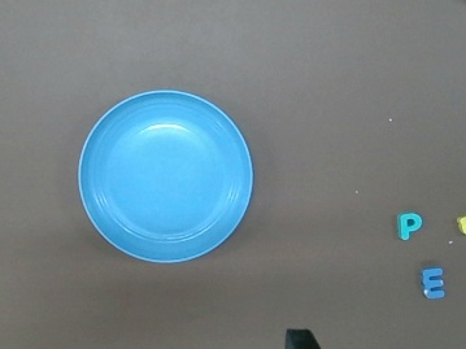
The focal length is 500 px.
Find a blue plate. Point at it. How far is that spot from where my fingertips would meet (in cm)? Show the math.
Where the fingertips would meet: pixel (138, 341), depth: about 16.4 cm
Blue plate: pixel (164, 174), depth: about 58.8 cm
Ahead = object depth - fingertip depth = 58.8 - 16.4 = 42.4 cm
Right of the fingertips: about 0.3 cm
Down from the fingertips: about -3.5 cm
Straight-line distance = sqrt(ahead^2 + right^2 + down^2) = sqrt(42.4^2 + 0.3^2 + (-3.5)^2) = 42.5 cm
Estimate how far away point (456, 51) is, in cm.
58.0
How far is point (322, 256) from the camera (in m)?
0.600
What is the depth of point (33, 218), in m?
0.601
